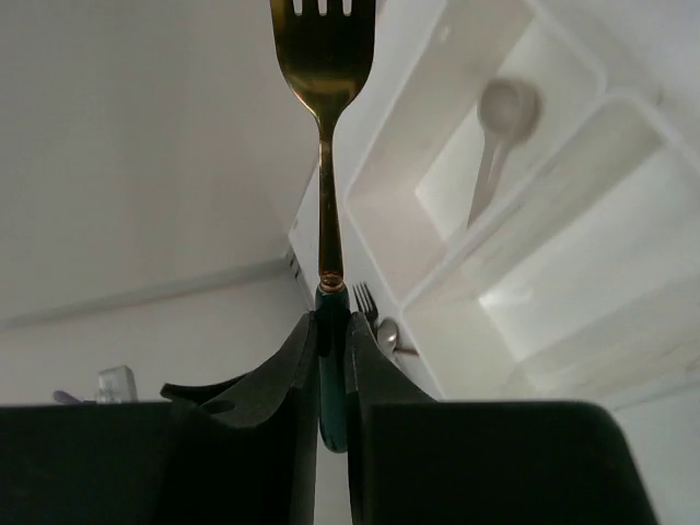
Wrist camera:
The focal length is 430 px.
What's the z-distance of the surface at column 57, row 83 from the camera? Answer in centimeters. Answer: 42.2 cm
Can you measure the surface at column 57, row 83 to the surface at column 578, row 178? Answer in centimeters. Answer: 48.0 cm
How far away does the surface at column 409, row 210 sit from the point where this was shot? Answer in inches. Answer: 19.3 in
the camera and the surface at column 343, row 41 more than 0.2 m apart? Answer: no
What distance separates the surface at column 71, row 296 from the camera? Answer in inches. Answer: 29.4 in
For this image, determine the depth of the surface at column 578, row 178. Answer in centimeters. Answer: 29.4 cm
